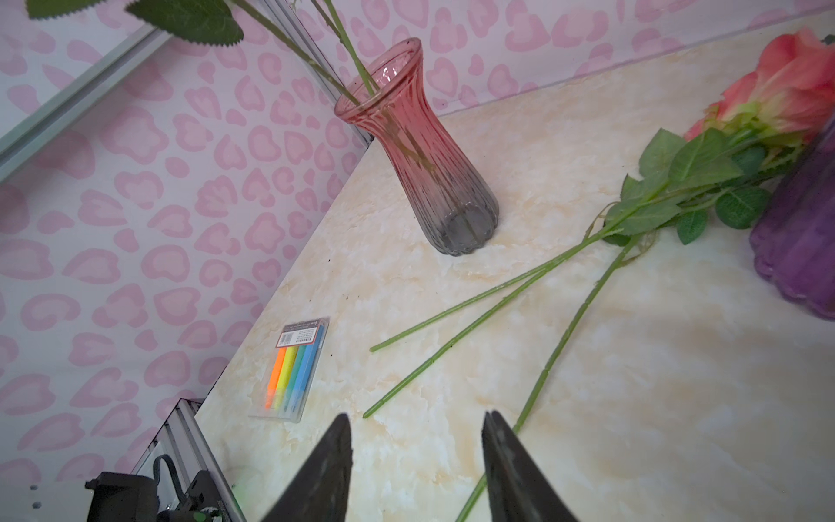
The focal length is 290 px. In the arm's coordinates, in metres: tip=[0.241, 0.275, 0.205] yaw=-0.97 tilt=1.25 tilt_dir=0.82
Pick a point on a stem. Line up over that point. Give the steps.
Stem: at (633, 242)
Going straight down, the gripper lands at: (552, 488)
Error right in the image ≈ 0.129 m
Error up in the image ≈ 0.170 m
Image right, in the arm's axes = (cos(yaw), sin(yaw)) = (cos(-0.97), sin(-0.97)) = (0.565, -0.825)
Image up, in the arm's axes = (-sin(yaw), cos(yaw)) = (0.825, 0.565)
Move = error right × image right + error up × image up = 0.129 × (0.565, -0.825) + 0.170 × (0.825, 0.565) = (0.213, -0.010) m
Target = tip + move = (0.241, 0.275) + (0.213, -0.010) = (0.454, 0.265) m
Distance to move = √(0.213² + (-0.010)²) = 0.213 m
Lined up before moving (within 0.02 m)? 0.213 ≥ 0.02, so no
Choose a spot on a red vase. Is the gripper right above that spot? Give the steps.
Red vase: at (453, 202)
Going straight down, the gripper lands at: (552, 488)
Error right in the image ≈ -0.015 m
Error up in the image ≈ 0.242 m
Image right, in the arm's axes = (cos(yaw), sin(yaw)) = (cos(-0.97), sin(-0.97)) = (0.565, -0.825)
Image up, in the arm's axes = (-sin(yaw), cos(yaw)) = (0.825, 0.565)
Move = error right × image right + error up × image up = -0.015 × (0.565, -0.825) + 0.242 × (0.825, 0.565) = (0.191, 0.149) m
Target = tip + move = (0.241, 0.275) + (0.191, 0.149) = (0.432, 0.424) m
Distance to move = √(0.191² + 0.149²) = 0.242 m
Lined up (within 0.02 m)? 0.242 ≥ 0.02, so no
